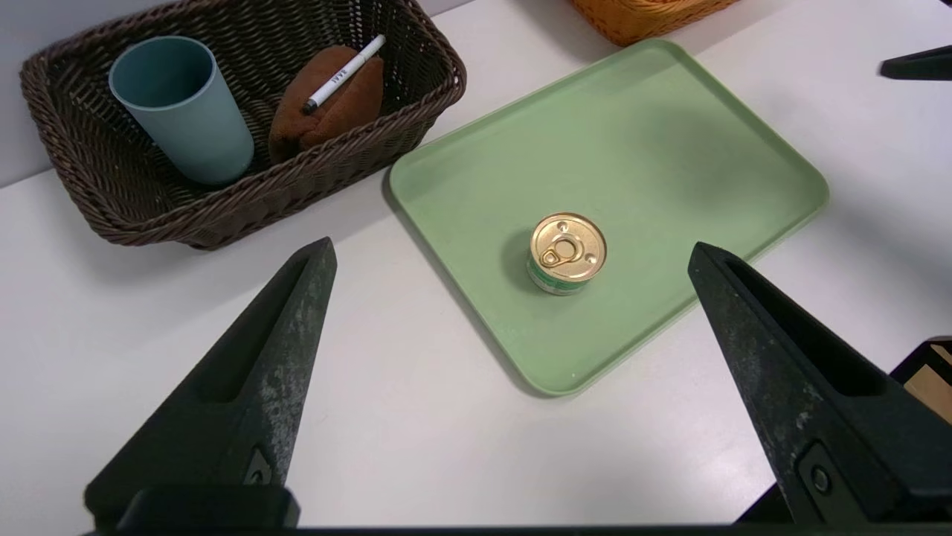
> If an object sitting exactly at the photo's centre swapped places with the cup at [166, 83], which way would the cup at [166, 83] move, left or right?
Right.
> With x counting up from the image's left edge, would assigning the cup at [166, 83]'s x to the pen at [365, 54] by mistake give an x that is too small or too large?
Too small.
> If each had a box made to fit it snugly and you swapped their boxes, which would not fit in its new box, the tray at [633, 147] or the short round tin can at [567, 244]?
The tray.
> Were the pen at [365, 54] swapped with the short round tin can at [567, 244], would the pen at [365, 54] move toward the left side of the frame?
No.
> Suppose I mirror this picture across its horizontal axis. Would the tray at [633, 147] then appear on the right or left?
Right.
